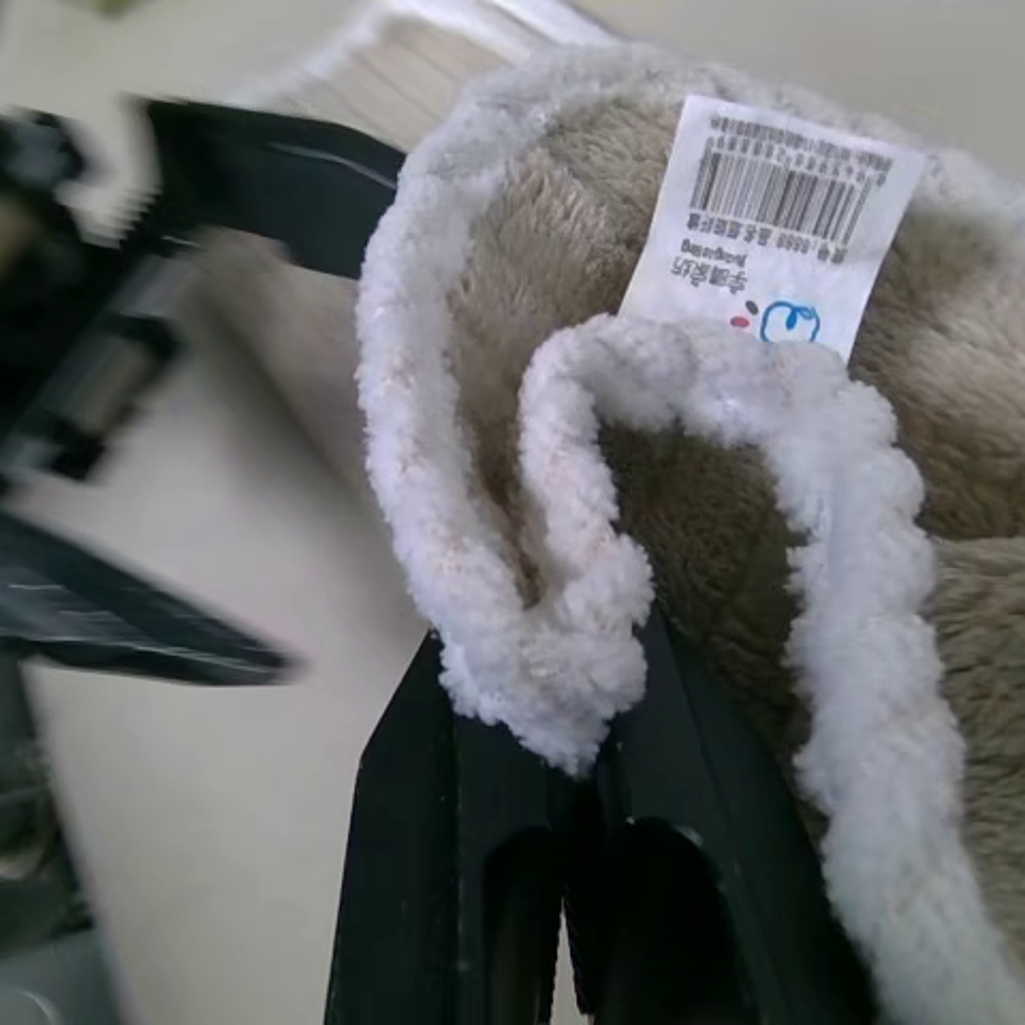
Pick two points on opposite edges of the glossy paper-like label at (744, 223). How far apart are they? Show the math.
True size ≈ 2.6 cm
Edges: (657, 199), (881, 263)
Apparent size = √((881 - 657)² + (263 - 199)²) = 233 px
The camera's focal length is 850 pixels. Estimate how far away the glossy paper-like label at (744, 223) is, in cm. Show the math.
Distance = focal length · true size / apparent size = 850 · 2.6 / 233 = 9.5 cm
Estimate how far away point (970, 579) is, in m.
0.079
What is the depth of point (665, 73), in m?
0.104
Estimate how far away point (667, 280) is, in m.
0.101
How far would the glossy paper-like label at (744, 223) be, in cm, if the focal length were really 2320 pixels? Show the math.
Distance = focal length · true size / apparent size = 2320 · 2.6 / 233 = 25.9 cm
